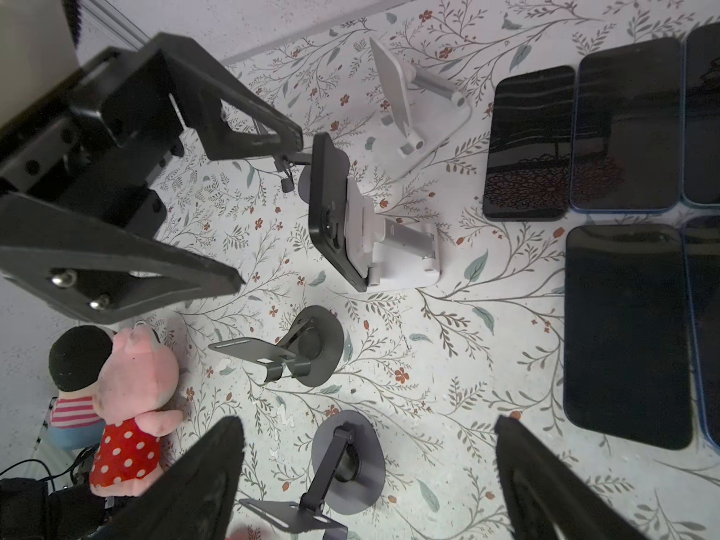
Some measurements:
pixel <636, 150>/pixel <125, 480> farther from lens: pixel <125, 480>
pixel <28, 518> depth from viewpoint: 37.5 cm
sensor-to-pixel <275, 479> distance: 34.5 cm
pixel <453, 168> to pixel <275, 479> dist: 37.8 cm
